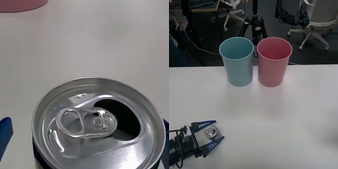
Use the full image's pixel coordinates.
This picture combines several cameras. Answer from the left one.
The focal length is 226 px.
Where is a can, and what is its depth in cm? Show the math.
Location: (98, 143)
Endpoints: (35, 159), (160, 159)
Span in the image = 160 - 35 = 125 px
Physical span ≈ 4.5 cm
Distance = focal length × physical span / span in the image = 226 × 4.5 / 125 = 8.1 cm
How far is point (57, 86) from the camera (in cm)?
10.3
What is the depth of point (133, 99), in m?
0.102
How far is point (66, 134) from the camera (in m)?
0.083
